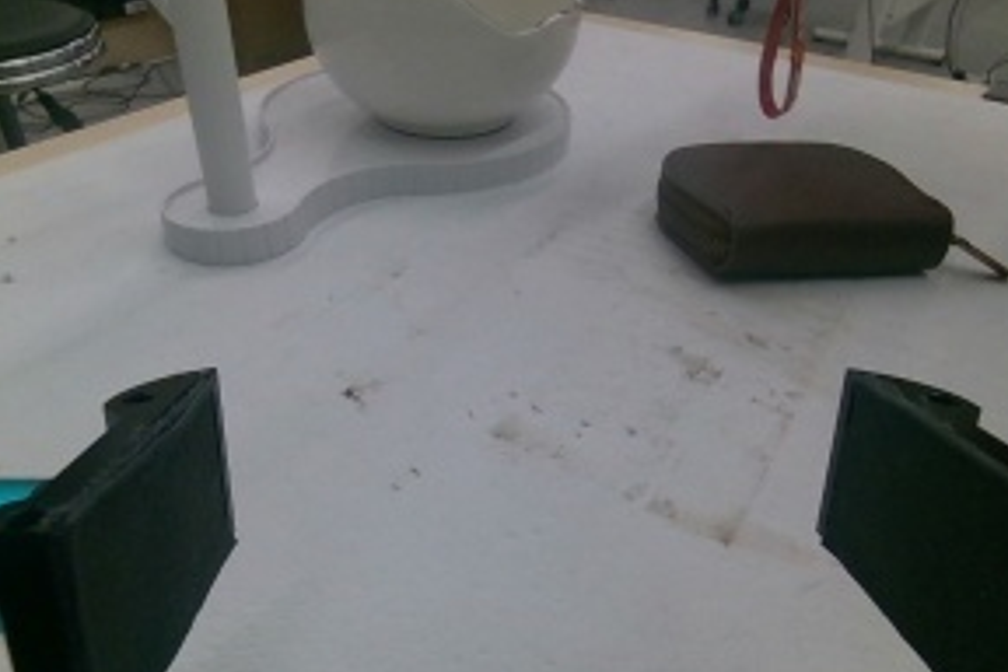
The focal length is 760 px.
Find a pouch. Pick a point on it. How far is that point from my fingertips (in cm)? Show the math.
Where the fingertips would meet: pixel (523, 453), depth ≈ 11.4 cm
Pouch: pixel (775, 208), depth ≈ 29.9 cm
Ahead = object depth − fingertip depth = 29.9 − 11.4 = 18.5 cm
Right of the fingertips ≈ 11.5 cm
Down from the fingertips ≈ -8.4 cm
Total distance = √(ahead² + right² + down²) = √(18.5² + 11.5² + (-8.4)²) = 23.3 cm
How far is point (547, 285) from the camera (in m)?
0.307
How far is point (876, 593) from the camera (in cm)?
9.5
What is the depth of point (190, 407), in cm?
9.2
